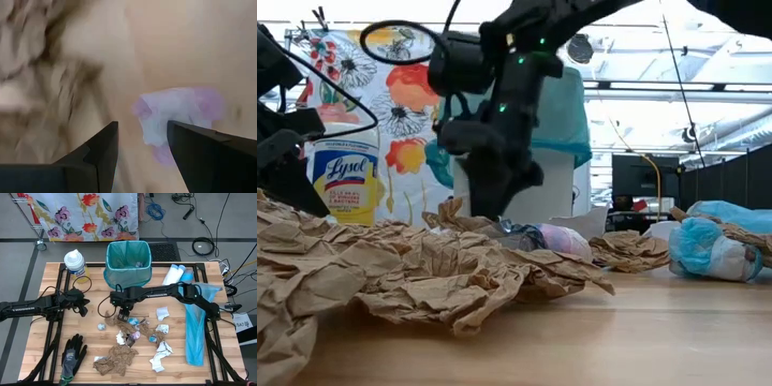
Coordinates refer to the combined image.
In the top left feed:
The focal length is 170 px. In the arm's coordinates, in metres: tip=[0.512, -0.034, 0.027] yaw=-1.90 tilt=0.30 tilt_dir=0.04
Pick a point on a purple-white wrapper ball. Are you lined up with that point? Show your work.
Purple-white wrapper ball: pixel (179, 116)
Where the gripper would land: (143, 120)
Offset right in the picture ≈ 0.025 m
Offset up in the picture ≈ 0.005 m
Picture right, in the arm's axes = (cos(yaw), sin(yaw)) = (cos(-1.90), sin(-1.90)) = (-0.323, -0.946)
Picture up, in the arm's axes = (-sin(yaw), cos(yaw)) = (0.946, -0.323)
Move = offset right × picture right + offset up × picture up = 0.025 × (-0.323, -0.946) + 0.005 × (0.946, -0.323) = (-0.003, -0.025) m
Target = tip + move = (0.512, -0.034) + (-0.003, -0.025) = (0.509, -0.059) m
Length of the move = √((-0.003)² + (-0.025)²) = 0.025 m
Lined up (within 0.02 m)? 0.025 ≥ 0.02, so no
